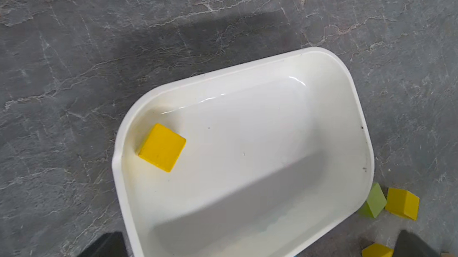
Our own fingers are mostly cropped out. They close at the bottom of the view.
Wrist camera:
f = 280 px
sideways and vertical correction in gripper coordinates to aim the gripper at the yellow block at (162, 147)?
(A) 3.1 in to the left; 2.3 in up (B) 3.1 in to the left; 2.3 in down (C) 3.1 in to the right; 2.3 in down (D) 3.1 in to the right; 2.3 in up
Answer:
(B)
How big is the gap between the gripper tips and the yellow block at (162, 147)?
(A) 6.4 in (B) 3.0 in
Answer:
(A)
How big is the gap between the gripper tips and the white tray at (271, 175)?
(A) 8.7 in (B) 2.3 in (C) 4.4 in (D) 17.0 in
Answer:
(A)
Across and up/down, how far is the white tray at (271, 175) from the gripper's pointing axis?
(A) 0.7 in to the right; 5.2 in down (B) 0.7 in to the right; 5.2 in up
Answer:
(A)
